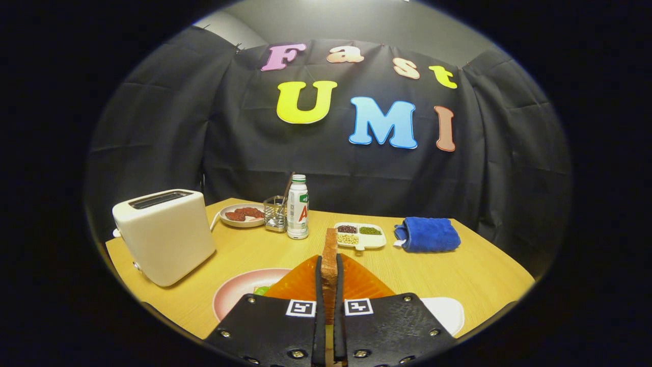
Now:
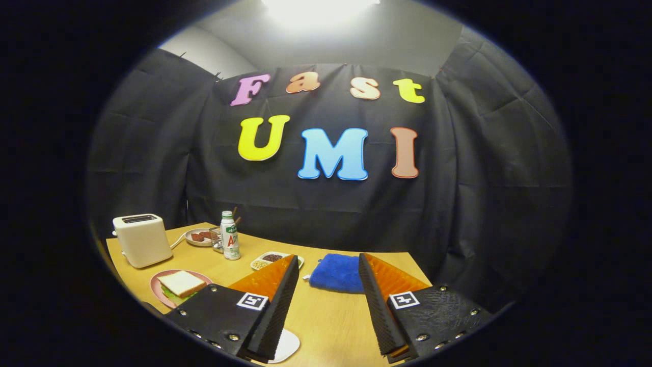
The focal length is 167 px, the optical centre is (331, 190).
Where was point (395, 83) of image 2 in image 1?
[431, 68]
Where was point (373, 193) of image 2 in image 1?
[421, 163]
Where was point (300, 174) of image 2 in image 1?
[352, 139]
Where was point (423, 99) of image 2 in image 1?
[455, 85]
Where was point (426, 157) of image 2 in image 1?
[460, 135]
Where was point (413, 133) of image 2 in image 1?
[451, 113]
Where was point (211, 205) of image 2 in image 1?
[239, 176]
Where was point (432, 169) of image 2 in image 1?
[465, 146]
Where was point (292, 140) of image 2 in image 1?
[340, 106]
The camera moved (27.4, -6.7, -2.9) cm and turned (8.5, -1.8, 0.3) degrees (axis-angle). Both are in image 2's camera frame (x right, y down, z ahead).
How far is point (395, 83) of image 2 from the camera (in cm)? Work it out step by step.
Same point in image 1: (431, 68)
Lens distortion: too large to triangulate
Depth by eye: about 75.7 cm
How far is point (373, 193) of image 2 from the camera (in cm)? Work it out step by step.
Same point in image 1: (421, 163)
Lens distortion: too large to triangulate
Depth by eye: about 76.0 cm
